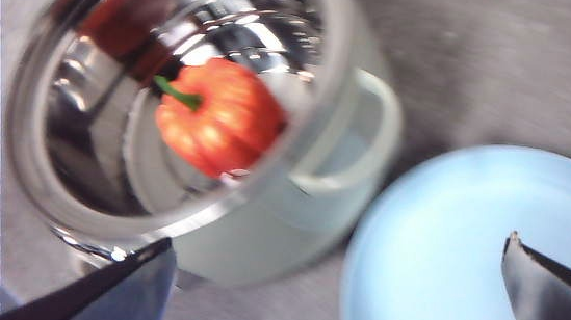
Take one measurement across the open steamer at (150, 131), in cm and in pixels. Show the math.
Real span: about 22.1 cm
Opposite edges: (26, 191), (367, 28)
Span in the image = sqrt((367 - 26)^2 + (191 - 28)^2) = 378 px
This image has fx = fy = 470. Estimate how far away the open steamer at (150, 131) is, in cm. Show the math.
Distance = focal length * real span / span in the image = 470 * 22.1 / 378 = 27.5 cm
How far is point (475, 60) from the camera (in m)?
0.370
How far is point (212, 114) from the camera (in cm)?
29.4
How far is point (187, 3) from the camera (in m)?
0.351
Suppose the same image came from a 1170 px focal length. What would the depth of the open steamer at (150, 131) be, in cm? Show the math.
Distance = focal length * real span / span in the image = 1170 * 22.1 / 378 = 68.4 cm
